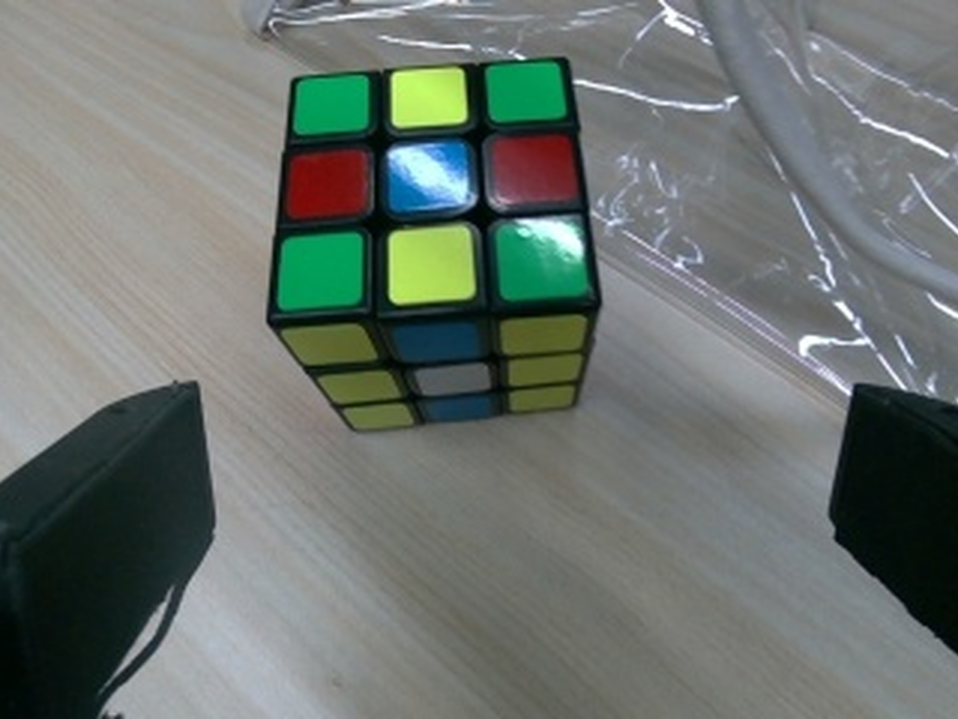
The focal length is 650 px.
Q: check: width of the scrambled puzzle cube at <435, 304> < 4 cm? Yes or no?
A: No.
